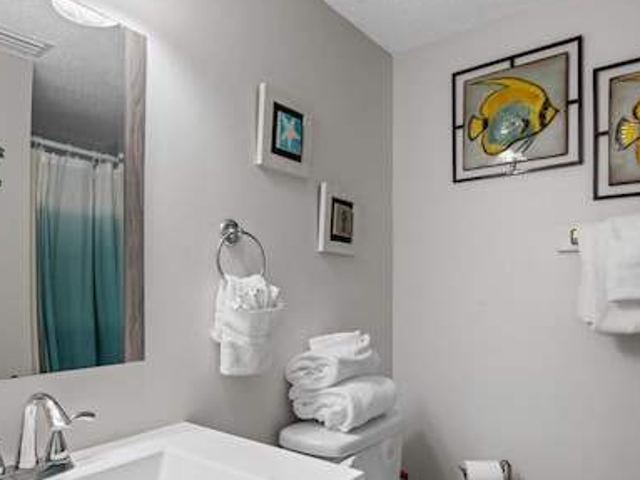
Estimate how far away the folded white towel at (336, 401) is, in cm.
134.8
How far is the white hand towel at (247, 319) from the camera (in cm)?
119.1
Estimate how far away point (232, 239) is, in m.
1.263
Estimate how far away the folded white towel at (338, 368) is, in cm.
142.1
